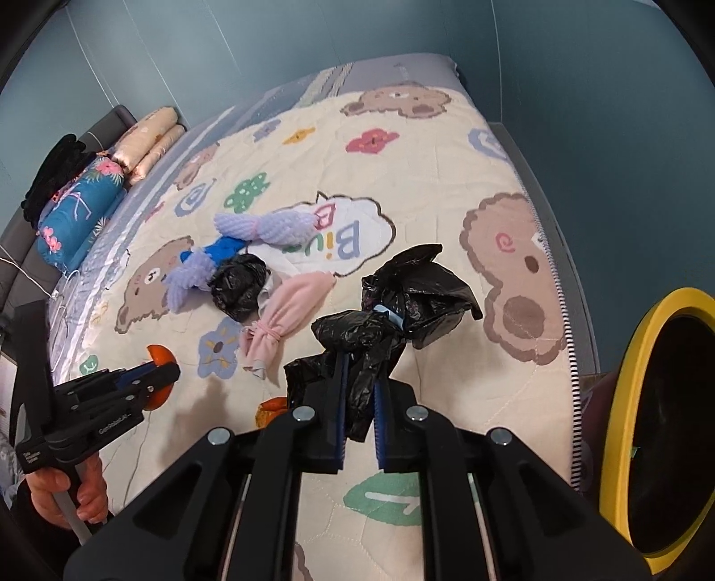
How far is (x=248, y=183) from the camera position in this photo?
1.438 feet

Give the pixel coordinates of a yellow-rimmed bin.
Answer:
[626,402]

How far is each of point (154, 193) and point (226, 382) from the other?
101.6 centimetres

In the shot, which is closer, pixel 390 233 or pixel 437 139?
pixel 390 233

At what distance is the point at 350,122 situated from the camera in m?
0.444

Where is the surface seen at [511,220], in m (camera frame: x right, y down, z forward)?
(0.156, -0.071, 0.245)

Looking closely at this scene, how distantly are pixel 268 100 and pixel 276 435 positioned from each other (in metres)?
1.427

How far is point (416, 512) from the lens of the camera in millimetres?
136

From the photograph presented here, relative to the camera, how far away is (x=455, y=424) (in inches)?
6.51

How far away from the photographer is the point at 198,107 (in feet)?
4.391

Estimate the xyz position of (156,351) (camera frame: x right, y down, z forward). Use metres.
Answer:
(-0.184, 0.055, 0.194)

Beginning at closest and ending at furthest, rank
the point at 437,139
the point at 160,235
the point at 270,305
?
the point at 270,305 < the point at 437,139 < the point at 160,235

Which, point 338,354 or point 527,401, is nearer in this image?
point 338,354

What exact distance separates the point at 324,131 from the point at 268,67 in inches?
51.51

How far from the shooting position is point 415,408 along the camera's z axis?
79 mm

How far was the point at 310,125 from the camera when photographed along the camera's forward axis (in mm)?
487

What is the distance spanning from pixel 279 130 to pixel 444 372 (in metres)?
0.590

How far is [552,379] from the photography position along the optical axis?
15.9cm

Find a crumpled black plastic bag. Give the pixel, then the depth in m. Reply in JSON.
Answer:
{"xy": [402, 304], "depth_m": 0.135}
